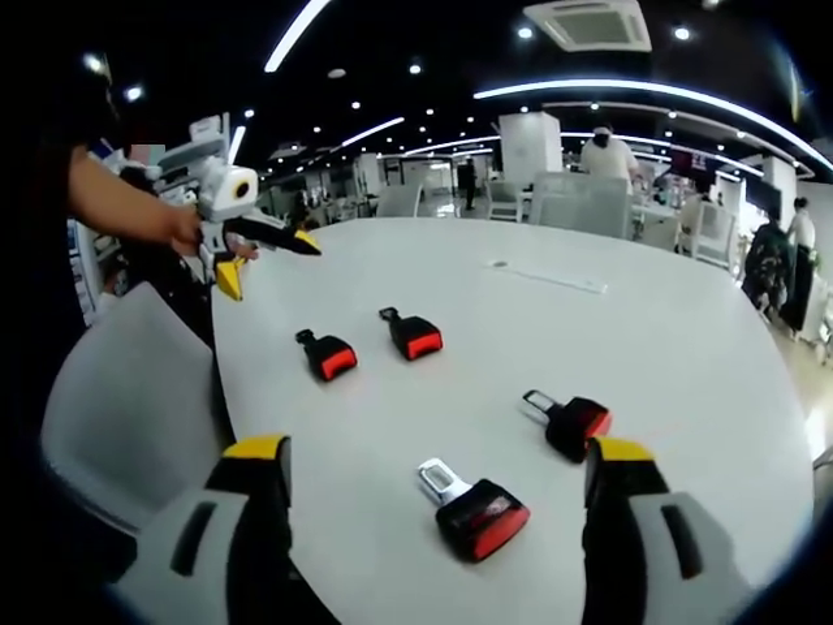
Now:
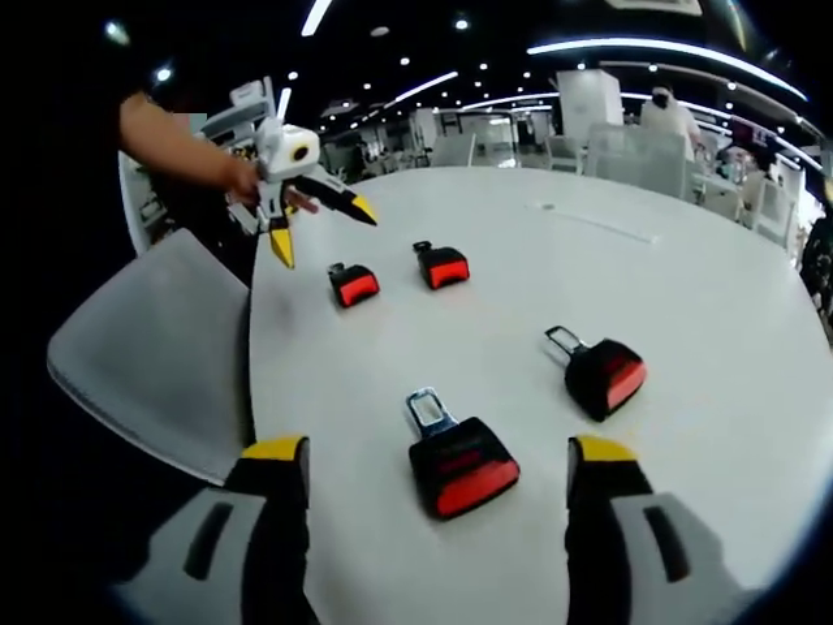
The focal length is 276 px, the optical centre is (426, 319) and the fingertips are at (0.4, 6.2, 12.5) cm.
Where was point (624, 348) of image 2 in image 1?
[592, 403]
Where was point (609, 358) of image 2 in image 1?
[582, 413]
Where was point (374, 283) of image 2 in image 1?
[352, 356]
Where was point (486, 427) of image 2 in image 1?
[495, 485]
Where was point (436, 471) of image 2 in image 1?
[464, 527]
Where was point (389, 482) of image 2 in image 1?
[420, 545]
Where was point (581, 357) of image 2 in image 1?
[557, 414]
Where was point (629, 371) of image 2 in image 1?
[599, 421]
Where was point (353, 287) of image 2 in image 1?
[333, 361]
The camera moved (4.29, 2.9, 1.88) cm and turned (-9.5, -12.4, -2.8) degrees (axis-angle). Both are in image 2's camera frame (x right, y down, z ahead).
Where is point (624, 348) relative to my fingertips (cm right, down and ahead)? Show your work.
Same point in image 1: (592, 403)
Lens distortion: large, but it has little effect on this depth
Without the rotation = (592, 403) rotated by (9.5, 12.4, 2.8) degrees = (673, 375)
Shift in x = 673 - 624 = 49 px
Pixels from centre = 673 - 426 = 247 px
Depth = (focal length * move right - pixels from centre * move ahead) / shift = (276 * 4.29 - 247 * 1.88) / 49 = (1184.04 - 464.36) / 49 = 719.68 / 49 = 14.7 cm
Right of the camera ≈ 13.1 cm
Down from the camera ≈ 1.9 cm
Offset = (right, down, depth) - fingertips = (13.1, 1.9, 14.7) - (0.4, 6.2, 12.5) = (12.7, -4.3, 2.2) cm
Is that point where the fingertips would close? no
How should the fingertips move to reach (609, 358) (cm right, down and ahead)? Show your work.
Same point in image 1: (582, 413)
Lens distortion: large, but it has little effect on this depth
Without the rotation = (582, 413) rotated by (9.5, 12.4, 2.8) degrees = (658, 385)
Shift in x = 658 - 609 = 49 px
Pixels from centre = 658 - 426 = 232 px
Depth = (focal length * move right - pixels from centre * move ahead) / shift = (276 * 4.29 - 232 * 1.88) / 49 = (1184.04 - 436.16) / 49 = 747.88 / 49 = 15.3 cm
Right of the camera ≈ 12.3 cm
Down from the camera ≈ 2.6 cm
Offset = (right, down, depth) - fingertips = (12.3, 2.6, 15.3) - (0.4, 6.2, 12.5) = (11.9, -3.6, 2.8) cm
Is that point where the fingertips would close? no
